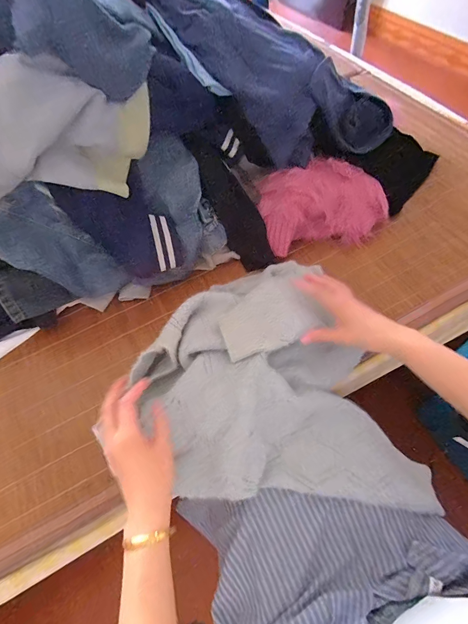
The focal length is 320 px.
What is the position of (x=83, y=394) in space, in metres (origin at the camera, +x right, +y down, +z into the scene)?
(-0.252, 0.139, 0.542)

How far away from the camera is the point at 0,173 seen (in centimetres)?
43.5

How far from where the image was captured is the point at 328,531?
0.450 m

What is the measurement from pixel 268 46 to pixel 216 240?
1.123 ft

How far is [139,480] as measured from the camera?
345 millimetres

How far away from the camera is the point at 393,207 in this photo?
25.34 inches

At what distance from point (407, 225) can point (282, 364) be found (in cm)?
41.1

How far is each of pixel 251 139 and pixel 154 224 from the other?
252 millimetres

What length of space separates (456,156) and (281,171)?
0.428m

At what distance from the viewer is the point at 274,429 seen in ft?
1.517

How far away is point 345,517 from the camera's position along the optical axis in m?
0.456

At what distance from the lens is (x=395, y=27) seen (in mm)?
1597

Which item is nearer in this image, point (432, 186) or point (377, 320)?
point (377, 320)

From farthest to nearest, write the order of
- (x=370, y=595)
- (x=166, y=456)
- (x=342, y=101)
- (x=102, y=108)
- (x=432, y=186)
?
1. (x=432, y=186)
2. (x=342, y=101)
3. (x=102, y=108)
4. (x=370, y=595)
5. (x=166, y=456)

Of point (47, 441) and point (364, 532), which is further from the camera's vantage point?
point (47, 441)

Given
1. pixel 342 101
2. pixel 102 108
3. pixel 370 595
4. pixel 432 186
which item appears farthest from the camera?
pixel 432 186

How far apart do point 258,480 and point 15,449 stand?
0.378 m

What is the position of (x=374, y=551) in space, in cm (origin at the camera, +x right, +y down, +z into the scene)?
(19.1, 32.6, 43.9)

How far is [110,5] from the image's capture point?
16.97 inches

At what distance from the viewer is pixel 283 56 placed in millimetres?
555

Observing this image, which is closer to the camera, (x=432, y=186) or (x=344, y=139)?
(x=344, y=139)

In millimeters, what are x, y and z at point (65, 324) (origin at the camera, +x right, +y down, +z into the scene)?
(-313, 23, 600)

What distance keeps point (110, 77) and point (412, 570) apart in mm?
777
